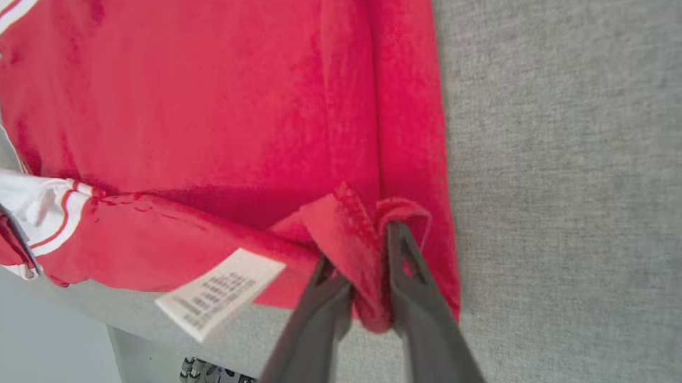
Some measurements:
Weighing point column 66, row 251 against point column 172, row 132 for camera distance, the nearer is point column 172, row 132.
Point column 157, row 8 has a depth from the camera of 7.3 inches.
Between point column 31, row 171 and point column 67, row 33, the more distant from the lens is point column 31, row 171.
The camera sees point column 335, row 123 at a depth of 5.3 inches.
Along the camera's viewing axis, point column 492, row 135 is 4.9 inches out.
